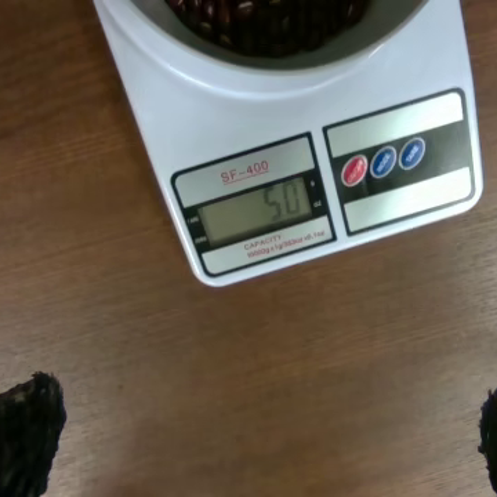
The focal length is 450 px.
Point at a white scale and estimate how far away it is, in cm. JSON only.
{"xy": [315, 159], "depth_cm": 21.1}
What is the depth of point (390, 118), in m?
0.208
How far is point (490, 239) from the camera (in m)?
0.251
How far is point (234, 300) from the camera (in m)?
0.247
